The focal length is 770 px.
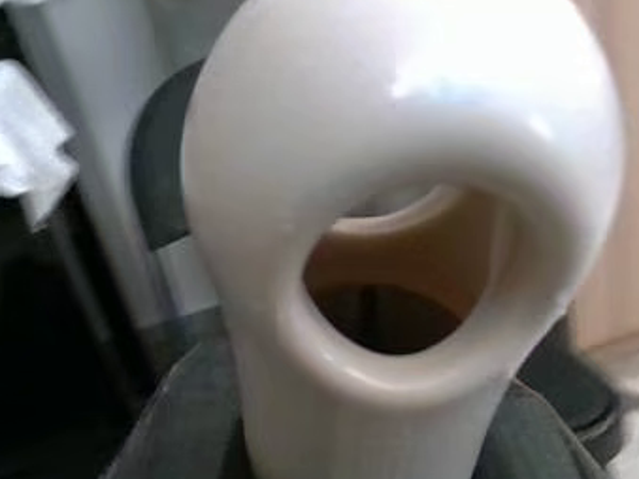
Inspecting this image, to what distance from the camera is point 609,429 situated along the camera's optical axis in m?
0.688

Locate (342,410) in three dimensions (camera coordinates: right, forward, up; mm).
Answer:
(2, 57, -13)

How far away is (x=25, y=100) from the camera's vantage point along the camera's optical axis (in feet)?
3.210

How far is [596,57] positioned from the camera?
2.99 inches

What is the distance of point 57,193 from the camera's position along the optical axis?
897 millimetres

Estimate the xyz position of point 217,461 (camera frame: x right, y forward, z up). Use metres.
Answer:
(-0.009, 0.065, -0.019)

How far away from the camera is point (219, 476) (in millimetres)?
64

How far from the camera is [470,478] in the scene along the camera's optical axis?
0.069 meters

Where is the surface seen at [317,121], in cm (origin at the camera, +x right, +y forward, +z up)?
(0.0, 6.8, 1.0)

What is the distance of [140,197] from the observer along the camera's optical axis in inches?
31.93

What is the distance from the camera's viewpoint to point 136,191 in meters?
0.814

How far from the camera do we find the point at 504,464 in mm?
70
